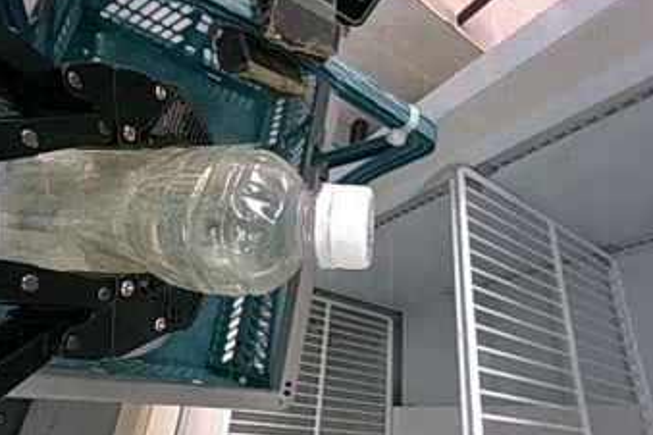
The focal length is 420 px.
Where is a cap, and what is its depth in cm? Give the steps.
Pixel: (345, 228)
Edge pixels: (342, 267), (346, 184)
Span in the image = sqrt((346 - 342)^2 + (267 - 184)^2) = 83 px
Actual span: about 2.8 cm
Distance = focal length * actual span / span in the image = 420 * 2.8 / 83 = 14.2 cm
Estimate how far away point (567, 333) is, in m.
0.431
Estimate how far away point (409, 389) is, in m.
0.815
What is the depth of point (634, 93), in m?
0.325
